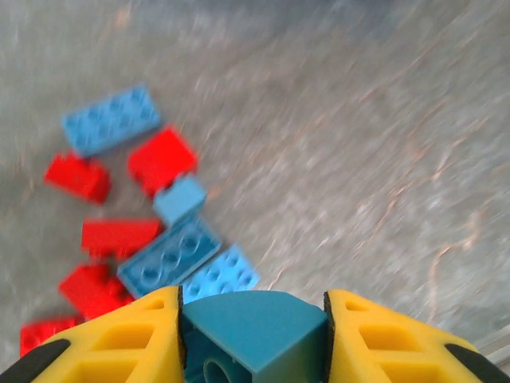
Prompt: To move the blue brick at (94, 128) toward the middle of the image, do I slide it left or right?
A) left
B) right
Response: B

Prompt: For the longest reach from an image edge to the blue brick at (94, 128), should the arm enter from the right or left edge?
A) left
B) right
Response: B

